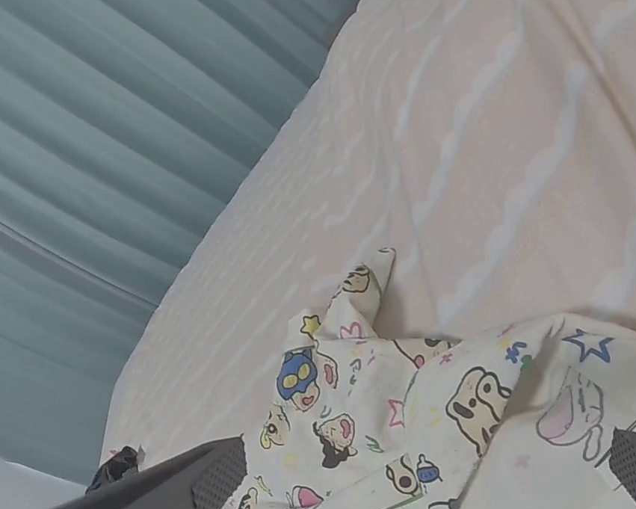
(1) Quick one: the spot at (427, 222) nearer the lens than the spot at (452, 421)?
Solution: No.
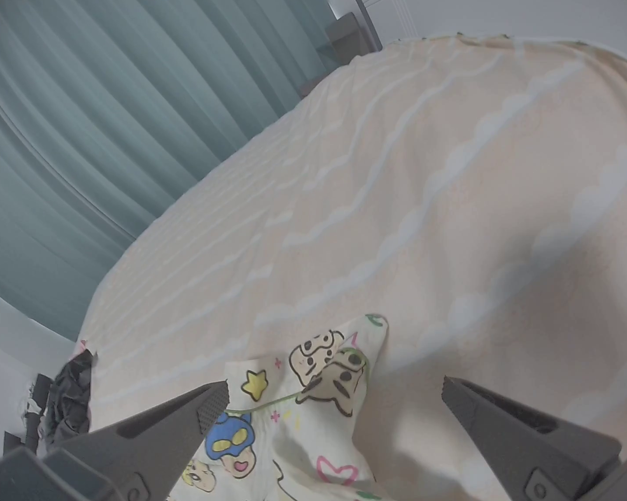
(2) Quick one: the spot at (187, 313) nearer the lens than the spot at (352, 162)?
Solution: No.
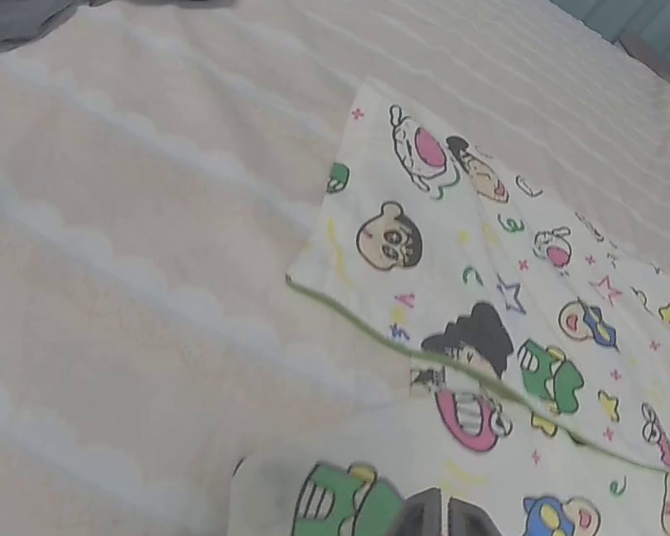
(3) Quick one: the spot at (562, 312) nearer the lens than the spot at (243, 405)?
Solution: No.
